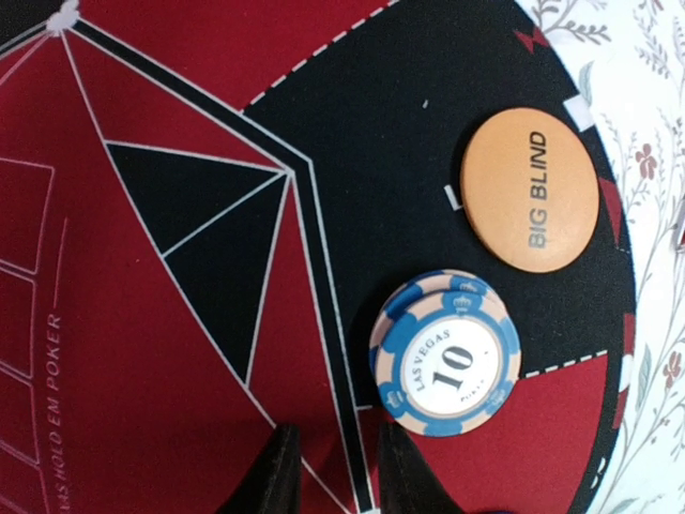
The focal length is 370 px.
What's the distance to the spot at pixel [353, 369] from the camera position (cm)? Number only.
9.5
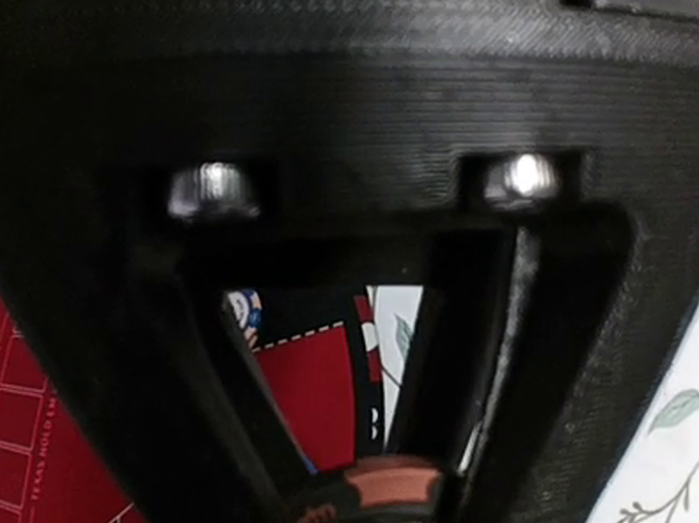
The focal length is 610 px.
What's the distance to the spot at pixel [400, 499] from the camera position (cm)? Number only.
6.5
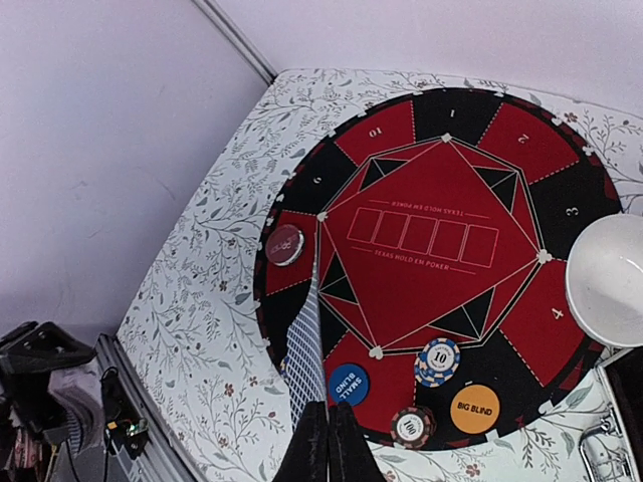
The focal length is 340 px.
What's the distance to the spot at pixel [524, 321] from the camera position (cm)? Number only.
29.2
